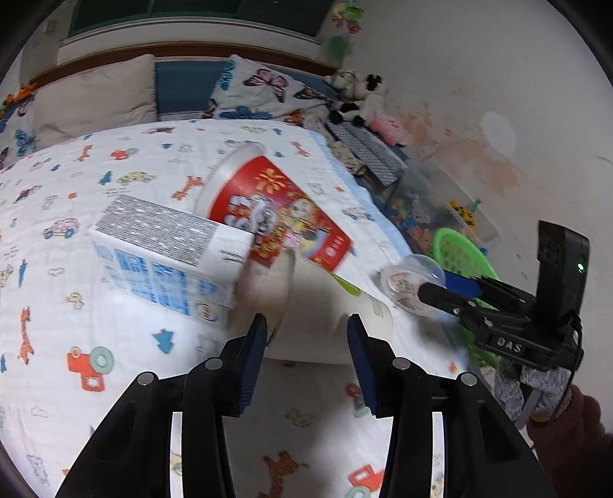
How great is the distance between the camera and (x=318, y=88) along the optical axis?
3.391 ft

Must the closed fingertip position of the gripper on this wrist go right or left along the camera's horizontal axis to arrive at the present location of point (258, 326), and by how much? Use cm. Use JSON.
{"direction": "left", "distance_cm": 2.1}

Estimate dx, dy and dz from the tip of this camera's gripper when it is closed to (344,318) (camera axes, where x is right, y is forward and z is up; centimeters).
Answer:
(2.3, 0.3, 0.1)

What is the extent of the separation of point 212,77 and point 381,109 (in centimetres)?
85.8

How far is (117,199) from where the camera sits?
4.69 inches

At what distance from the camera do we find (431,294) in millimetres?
175

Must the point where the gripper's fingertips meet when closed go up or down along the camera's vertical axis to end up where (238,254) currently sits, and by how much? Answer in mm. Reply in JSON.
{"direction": "up", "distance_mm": 39}

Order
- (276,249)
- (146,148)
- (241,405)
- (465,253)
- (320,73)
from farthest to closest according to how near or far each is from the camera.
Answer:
(320,73) > (465,253) > (146,148) > (276,249) > (241,405)

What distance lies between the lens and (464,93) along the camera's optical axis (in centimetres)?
68.1

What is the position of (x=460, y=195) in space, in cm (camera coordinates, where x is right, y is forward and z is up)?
(68.3, 85.3, 28.9)

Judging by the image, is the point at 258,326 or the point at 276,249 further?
the point at 276,249

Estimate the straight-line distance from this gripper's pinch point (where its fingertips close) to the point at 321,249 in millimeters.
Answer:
57

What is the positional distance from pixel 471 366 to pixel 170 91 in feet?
4.202

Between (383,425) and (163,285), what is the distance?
7.68 inches

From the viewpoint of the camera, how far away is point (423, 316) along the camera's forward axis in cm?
23.9

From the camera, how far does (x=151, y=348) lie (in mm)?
132

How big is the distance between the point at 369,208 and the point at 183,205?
0.251 m

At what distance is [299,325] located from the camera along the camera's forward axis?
12.0 centimetres

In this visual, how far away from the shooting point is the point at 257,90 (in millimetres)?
823

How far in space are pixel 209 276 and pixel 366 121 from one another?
121.7 centimetres

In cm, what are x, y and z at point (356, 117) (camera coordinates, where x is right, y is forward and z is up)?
(26.0, 103.1, 73.8)

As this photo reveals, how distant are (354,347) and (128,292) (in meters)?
0.165

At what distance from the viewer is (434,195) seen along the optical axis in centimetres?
70.3

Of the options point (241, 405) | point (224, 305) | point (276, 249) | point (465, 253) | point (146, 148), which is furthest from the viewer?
point (465, 253)

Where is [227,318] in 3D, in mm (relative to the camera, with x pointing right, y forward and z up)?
(-52, 147, -38)

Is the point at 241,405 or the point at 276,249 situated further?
the point at 276,249

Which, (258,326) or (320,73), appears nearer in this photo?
(258,326)
